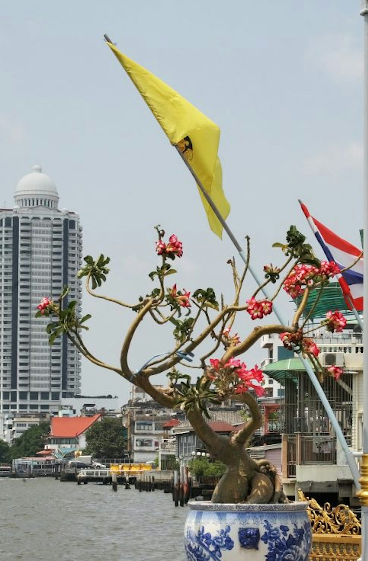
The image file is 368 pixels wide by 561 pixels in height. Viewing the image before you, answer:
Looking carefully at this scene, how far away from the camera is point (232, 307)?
6.43m

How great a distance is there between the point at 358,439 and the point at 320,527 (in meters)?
28.3

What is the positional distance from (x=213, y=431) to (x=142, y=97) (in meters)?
3.57

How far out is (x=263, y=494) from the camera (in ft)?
18.4

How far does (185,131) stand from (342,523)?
948 centimetres

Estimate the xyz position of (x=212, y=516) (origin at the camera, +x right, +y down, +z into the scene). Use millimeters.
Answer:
(125, 1021, 5182)

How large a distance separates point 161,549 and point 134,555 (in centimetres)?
425

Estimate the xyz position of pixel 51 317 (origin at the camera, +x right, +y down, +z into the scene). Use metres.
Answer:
(-0.71, 0.20, 6.53)

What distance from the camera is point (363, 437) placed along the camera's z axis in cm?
552

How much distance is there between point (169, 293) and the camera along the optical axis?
6.23 m

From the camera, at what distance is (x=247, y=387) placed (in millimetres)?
6216

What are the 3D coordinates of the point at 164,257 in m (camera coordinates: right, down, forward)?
(-0.10, -0.12, 6.26)

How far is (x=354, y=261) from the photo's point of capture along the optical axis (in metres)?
9.06

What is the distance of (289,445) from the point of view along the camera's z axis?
4834cm

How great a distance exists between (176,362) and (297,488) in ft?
80.8

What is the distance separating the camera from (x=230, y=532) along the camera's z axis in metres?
5.12

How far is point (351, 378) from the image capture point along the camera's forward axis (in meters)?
44.6
